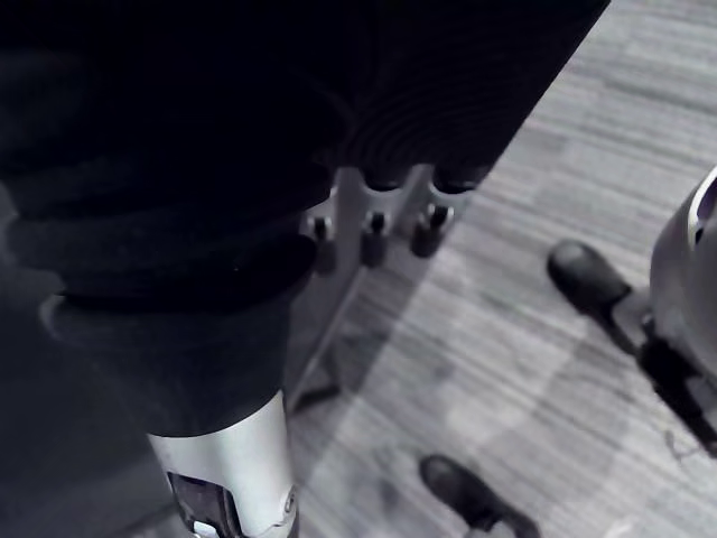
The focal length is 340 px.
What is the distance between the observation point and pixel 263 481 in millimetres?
79

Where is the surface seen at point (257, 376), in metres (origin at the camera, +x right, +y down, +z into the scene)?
(-0.019, 0.019, 0.068)

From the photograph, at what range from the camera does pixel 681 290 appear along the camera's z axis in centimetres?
17.7

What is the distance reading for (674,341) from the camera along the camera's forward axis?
0.209m

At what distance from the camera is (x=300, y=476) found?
27.48 inches

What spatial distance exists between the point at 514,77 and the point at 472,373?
54.7 cm

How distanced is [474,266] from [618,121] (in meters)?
0.278

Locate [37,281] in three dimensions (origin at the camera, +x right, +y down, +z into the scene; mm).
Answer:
(-143, 0, 154)

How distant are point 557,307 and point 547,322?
0.026 metres

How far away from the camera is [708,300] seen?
157mm

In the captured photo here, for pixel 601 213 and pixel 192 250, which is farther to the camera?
pixel 601 213

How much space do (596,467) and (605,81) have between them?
1.823ft

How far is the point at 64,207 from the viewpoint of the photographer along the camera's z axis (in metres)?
0.048

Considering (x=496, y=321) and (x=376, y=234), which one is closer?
(x=376, y=234)

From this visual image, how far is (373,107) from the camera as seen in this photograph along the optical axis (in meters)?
0.071

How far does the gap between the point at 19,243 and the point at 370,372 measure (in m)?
0.615

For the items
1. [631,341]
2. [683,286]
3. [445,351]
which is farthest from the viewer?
[445,351]

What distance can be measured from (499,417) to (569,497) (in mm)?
141

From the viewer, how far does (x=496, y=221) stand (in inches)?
21.31

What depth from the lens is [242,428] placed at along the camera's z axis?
0.070m

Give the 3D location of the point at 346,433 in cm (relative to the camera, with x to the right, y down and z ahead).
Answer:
(-0.5, 29.2, 65.2)

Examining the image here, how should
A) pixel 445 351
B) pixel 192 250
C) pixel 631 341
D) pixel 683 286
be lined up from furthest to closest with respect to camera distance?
1. pixel 445 351
2. pixel 631 341
3. pixel 683 286
4. pixel 192 250

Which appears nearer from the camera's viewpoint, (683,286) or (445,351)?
(683,286)
